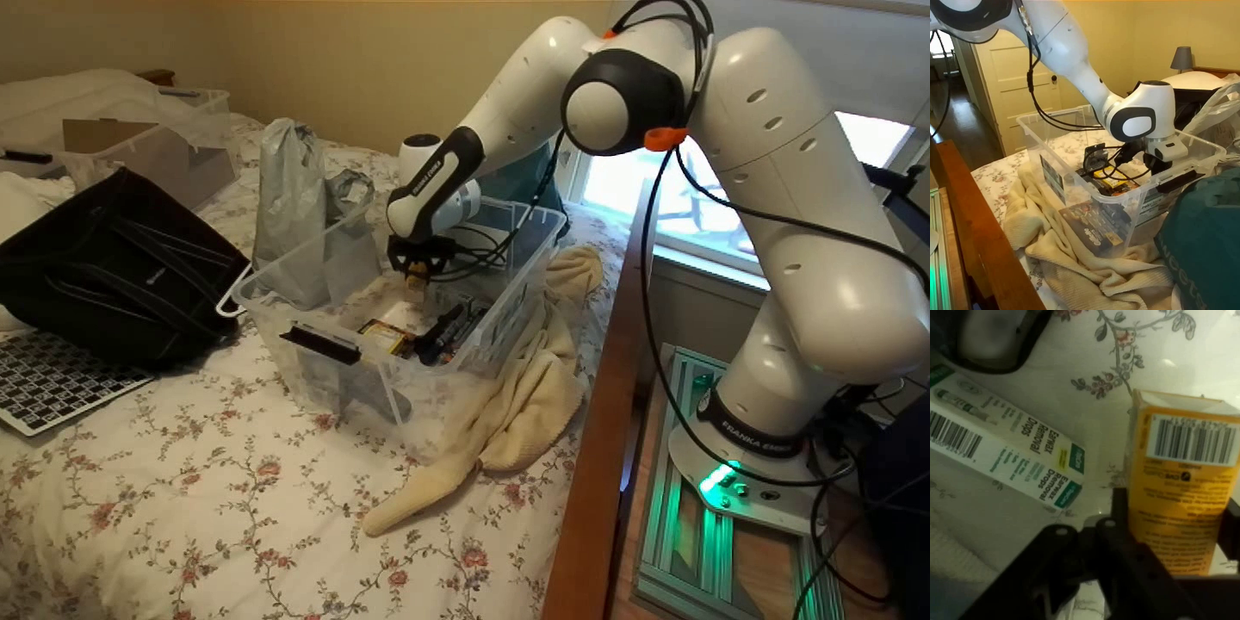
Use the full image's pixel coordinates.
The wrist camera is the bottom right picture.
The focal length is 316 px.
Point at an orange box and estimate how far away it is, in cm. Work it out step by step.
Position in the image: (1188, 482)
Edge pixels: (1128, 478), (1232, 492)
Size in pixels = √((1232 − 1128)² + (492 − 478)²) = 105 px
True size ≈ 4.6 cm
Distance = focal length × true size / size in pixels = 316 × 4.6 / 105 = 13.8 cm
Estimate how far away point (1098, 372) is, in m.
0.20
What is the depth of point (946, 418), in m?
0.16
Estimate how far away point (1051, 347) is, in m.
0.19
